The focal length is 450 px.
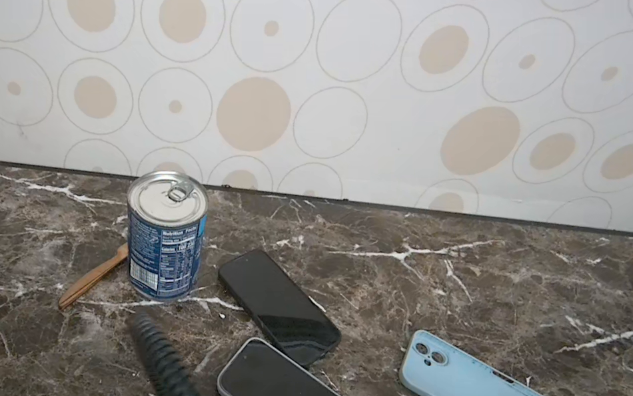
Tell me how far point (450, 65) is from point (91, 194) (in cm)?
50.4

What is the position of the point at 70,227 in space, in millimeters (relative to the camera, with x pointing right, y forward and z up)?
(-310, 513, -33)

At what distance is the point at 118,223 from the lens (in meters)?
0.547

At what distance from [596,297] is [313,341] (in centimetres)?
41.9

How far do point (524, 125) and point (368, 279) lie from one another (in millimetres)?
322

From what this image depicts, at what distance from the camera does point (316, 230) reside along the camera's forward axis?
2.135 ft

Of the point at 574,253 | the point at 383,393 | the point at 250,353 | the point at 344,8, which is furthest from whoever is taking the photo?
the point at 574,253

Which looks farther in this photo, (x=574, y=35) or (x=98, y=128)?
(x=574, y=35)

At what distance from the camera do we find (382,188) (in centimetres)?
76.8

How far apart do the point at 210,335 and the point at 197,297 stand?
0.050 meters

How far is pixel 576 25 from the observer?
2.219 ft

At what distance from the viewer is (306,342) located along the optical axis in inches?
19.31

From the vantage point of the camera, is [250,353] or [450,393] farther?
[450,393]

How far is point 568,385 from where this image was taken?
573mm

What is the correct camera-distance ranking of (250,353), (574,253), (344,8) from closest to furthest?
(250,353), (344,8), (574,253)

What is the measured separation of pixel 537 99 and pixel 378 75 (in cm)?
22.4

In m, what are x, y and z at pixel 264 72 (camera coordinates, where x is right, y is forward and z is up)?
(-0.075, 0.621, 0.155)

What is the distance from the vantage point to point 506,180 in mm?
804

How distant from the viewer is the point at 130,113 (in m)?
0.605

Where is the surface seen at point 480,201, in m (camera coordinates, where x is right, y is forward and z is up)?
(0.246, 0.820, -0.010)

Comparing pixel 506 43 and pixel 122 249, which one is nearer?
pixel 122 249

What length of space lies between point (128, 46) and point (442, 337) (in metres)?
0.510

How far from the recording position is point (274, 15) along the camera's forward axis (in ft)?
1.911
